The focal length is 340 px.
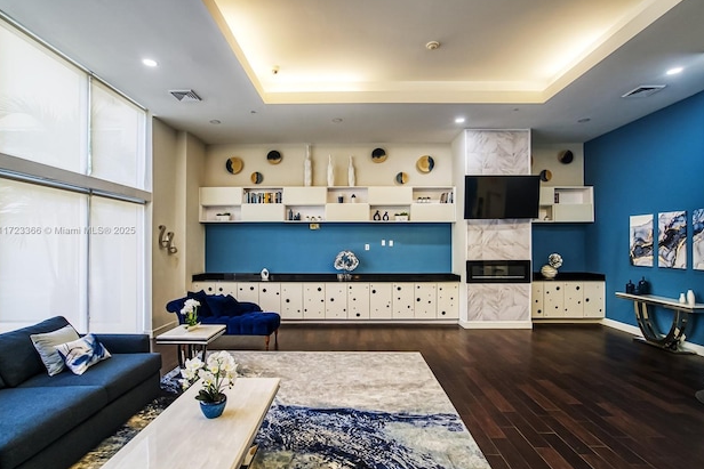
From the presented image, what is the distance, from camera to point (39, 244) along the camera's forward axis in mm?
3491

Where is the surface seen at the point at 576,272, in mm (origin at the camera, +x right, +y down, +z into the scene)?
(4355, 729, 6606)

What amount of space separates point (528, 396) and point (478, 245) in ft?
9.79

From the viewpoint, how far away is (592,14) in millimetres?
3394

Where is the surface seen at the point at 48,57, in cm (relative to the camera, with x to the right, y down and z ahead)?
(-310, -181, 350)

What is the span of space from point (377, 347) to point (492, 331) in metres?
2.13

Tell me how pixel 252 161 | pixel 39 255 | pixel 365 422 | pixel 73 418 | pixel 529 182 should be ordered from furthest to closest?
1. pixel 252 161
2. pixel 529 182
3. pixel 39 255
4. pixel 365 422
5. pixel 73 418

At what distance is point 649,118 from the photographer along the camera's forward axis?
17.0ft

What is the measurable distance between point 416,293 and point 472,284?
38.0 inches

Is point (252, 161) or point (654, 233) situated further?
point (252, 161)

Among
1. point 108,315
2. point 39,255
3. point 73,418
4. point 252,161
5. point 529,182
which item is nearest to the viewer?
point 73,418

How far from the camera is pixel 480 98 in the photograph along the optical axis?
4695 millimetres

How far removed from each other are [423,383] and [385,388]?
41 cm

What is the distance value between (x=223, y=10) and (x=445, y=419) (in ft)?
13.9

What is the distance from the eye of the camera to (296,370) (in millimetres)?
3874

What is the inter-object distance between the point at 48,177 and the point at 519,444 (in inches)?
189

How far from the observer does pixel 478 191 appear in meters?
5.75

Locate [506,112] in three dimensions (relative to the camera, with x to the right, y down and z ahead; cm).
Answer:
(229, -180, 501)

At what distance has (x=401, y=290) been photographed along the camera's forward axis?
20.0 ft

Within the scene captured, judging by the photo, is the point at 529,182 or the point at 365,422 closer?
the point at 365,422

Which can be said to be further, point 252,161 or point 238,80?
point 252,161

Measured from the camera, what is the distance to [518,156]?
576cm

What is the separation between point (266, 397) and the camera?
2.30 m
